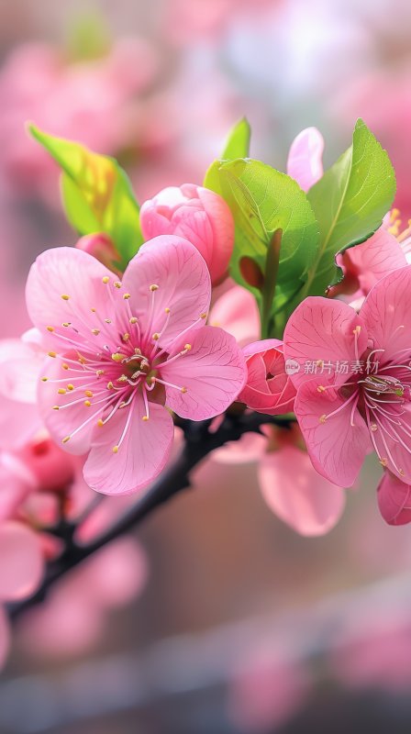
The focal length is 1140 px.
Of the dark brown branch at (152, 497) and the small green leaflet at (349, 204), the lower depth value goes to the small green leaflet.
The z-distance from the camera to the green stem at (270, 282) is 19 centimeters.
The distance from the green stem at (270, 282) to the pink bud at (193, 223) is 2 centimeters.
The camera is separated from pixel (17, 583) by 23 centimeters.
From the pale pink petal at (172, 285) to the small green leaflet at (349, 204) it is 3 centimeters.
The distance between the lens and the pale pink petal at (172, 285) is 19 centimeters.
